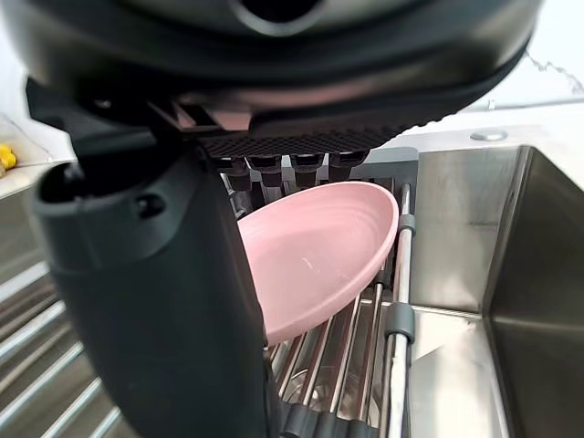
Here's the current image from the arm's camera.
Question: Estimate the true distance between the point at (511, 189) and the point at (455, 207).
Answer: 0.045 metres

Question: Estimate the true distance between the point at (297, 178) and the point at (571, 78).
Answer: 0.371 metres

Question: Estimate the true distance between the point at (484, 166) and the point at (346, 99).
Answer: 0.250 metres

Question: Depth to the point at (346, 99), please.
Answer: 0.050 metres

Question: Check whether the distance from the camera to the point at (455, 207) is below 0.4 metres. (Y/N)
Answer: Y

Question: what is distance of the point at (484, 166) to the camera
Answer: 0.243 metres

